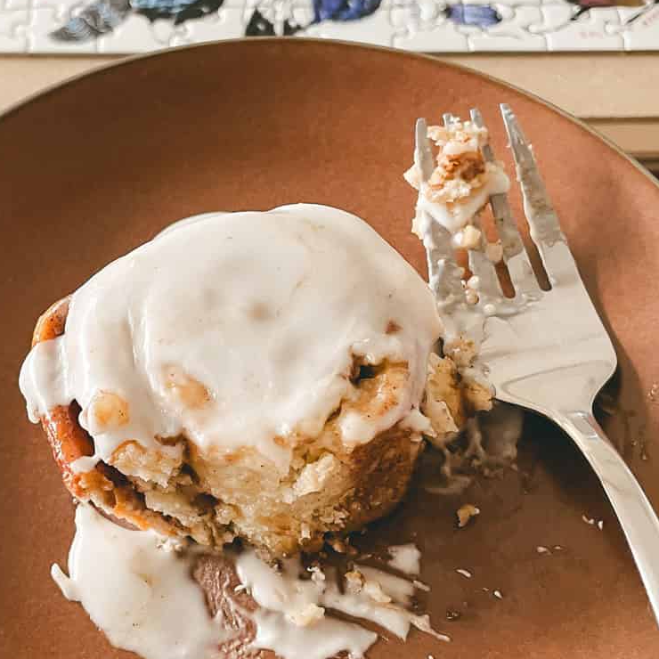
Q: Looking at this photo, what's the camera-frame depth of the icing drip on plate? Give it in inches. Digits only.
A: 12.0
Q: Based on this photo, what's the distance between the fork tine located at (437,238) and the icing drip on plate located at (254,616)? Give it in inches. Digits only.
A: 3.4
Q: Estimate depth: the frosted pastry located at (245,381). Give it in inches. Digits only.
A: 11.5
